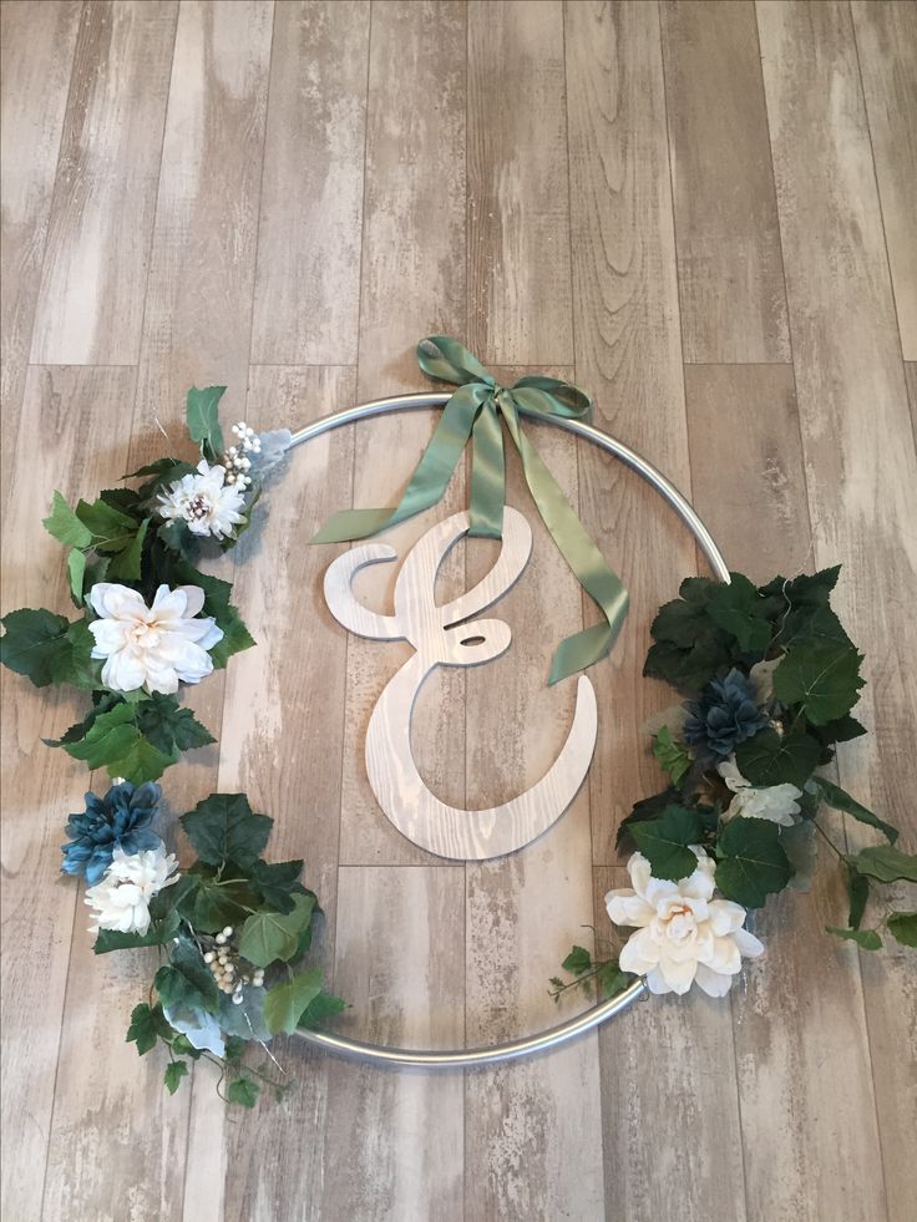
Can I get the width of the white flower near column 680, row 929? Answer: roughly 0.15 m
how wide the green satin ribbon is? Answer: roughly 0.37 m
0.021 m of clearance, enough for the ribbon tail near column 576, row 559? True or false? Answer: false
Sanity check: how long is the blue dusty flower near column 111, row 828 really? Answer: roughly 0.14 m
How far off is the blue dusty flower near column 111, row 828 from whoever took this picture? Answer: roughly 1.78 m
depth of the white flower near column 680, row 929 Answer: roughly 1.73 m
